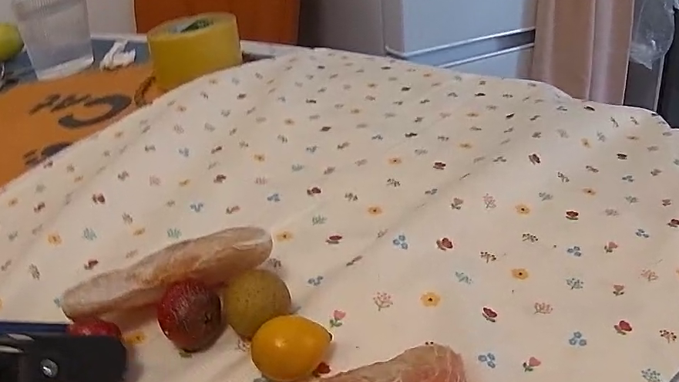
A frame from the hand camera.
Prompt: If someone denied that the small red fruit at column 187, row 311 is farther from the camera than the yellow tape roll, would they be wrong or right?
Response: right

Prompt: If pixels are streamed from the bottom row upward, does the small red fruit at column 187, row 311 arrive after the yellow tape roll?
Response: no

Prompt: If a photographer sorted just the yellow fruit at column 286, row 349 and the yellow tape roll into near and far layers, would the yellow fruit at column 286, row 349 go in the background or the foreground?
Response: the foreground

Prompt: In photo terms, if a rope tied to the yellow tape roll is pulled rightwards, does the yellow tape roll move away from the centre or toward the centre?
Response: toward the centre

